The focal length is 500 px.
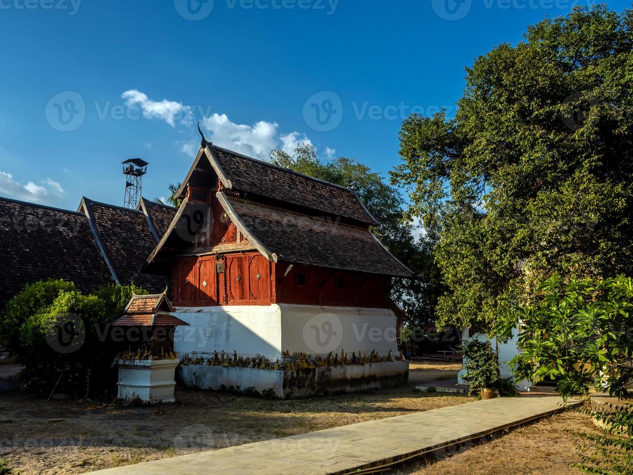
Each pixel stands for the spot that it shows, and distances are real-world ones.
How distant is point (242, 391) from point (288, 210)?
23.6 ft

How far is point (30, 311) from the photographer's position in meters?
14.3

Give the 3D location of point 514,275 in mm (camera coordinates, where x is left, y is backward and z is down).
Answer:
(-6612, -16656, 1269)

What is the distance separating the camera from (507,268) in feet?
53.2

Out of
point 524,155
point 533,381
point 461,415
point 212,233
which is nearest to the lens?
point 533,381

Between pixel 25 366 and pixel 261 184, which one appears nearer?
pixel 25 366

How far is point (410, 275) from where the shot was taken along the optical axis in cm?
2138

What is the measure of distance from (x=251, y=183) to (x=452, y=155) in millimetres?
8194

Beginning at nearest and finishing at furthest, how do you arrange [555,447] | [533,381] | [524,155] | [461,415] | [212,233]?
[533,381], [555,447], [461,415], [524,155], [212,233]

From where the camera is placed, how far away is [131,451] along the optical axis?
8586mm

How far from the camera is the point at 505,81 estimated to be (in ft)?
53.0

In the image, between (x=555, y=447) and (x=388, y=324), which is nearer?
(x=555, y=447)

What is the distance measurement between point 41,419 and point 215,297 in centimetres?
776

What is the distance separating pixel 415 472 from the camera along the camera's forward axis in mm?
8094

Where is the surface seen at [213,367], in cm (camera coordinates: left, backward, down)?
(355, -1719, 446)

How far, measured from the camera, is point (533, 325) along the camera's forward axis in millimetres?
6043

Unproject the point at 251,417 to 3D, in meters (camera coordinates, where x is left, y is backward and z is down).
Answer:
(1.63, -12.46, 4.49)

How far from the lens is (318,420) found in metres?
12.2

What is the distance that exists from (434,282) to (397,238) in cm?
1205

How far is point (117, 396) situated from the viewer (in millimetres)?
14195

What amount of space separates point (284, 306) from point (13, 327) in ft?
26.0

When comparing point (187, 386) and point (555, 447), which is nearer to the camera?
point (555, 447)

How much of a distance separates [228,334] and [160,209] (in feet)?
41.0
